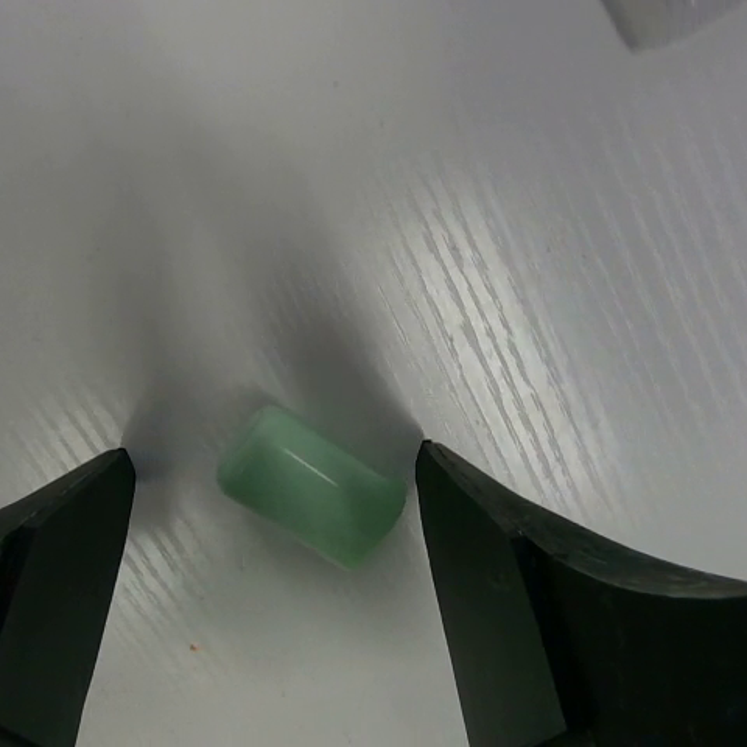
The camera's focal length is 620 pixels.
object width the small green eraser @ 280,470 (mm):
22
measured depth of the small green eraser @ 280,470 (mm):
137
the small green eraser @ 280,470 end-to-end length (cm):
4.1
